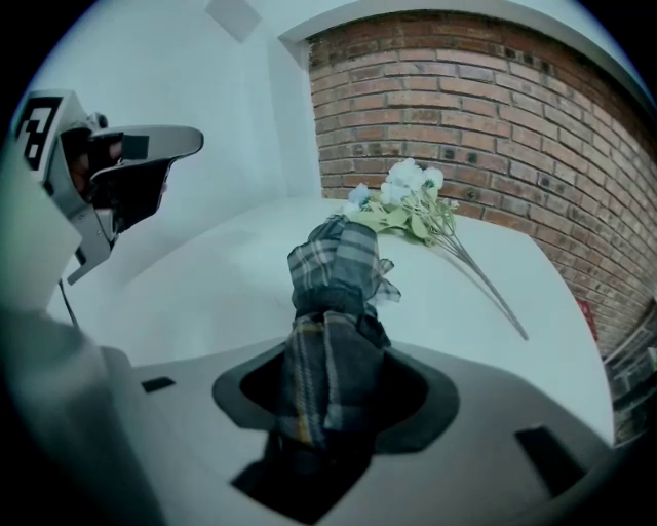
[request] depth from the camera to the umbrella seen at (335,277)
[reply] 101 millimeters, roughly.
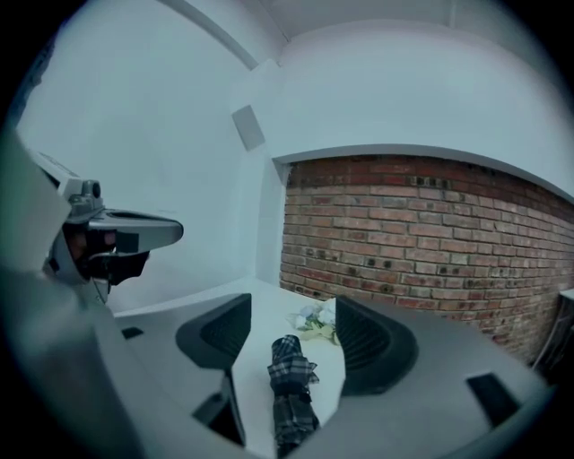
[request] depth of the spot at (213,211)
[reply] 592 millimeters, roughly.
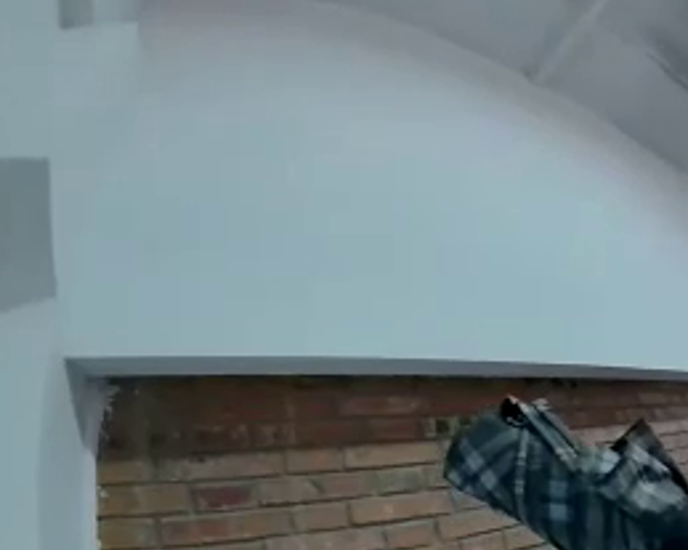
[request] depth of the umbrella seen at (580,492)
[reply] 137 millimeters, roughly.
